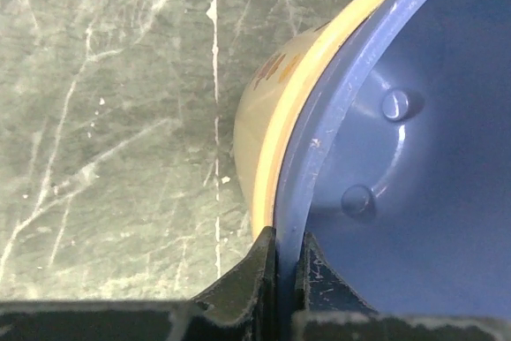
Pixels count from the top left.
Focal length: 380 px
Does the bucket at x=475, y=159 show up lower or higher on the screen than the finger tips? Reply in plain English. The bucket at x=475, y=159 is higher in the image.
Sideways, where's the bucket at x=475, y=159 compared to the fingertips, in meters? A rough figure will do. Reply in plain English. The side-to-side move that centers the gripper on the bucket at x=475, y=159 is 0.12 m to the right.
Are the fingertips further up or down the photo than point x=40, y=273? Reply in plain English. The fingertips are further up in the photo.
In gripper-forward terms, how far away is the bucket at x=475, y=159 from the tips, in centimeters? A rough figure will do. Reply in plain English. Along the gripper's pointing direction, the bucket at x=475, y=159 lies ahead of the fingertips by 11 cm.
